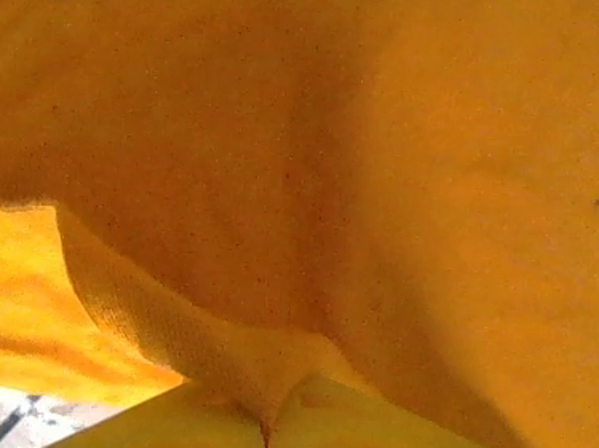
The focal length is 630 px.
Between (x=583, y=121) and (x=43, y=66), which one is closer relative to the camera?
(x=43, y=66)

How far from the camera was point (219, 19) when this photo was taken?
206mm

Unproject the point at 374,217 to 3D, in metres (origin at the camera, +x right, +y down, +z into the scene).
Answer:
(0.027, -0.003, 0.231)

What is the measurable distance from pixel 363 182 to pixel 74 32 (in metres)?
0.111

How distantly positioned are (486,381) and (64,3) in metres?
0.207

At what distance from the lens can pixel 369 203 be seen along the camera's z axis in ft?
0.754

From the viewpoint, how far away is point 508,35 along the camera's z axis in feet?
0.751

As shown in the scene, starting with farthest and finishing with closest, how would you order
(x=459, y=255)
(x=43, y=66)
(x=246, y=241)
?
(x=459, y=255) > (x=246, y=241) > (x=43, y=66)

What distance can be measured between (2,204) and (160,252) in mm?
53

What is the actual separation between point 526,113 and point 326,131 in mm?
77

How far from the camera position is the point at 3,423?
22.1cm

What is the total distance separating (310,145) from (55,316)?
0.332 ft

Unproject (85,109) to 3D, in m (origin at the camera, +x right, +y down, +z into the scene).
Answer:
(-0.070, -0.038, 0.201)

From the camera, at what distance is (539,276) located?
0.256 m

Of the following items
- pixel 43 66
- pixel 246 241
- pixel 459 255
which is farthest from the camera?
pixel 459 255

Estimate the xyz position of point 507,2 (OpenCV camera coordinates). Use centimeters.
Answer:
(7.5, -8.0, 22.6)

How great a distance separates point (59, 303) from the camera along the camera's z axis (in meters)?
0.188

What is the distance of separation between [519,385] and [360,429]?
0.208m

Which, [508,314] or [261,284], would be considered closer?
[261,284]

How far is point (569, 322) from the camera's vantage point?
264 millimetres

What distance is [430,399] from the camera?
24.7 cm

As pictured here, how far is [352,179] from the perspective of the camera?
0.743 feet

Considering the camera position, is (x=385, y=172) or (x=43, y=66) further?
(x=385, y=172)
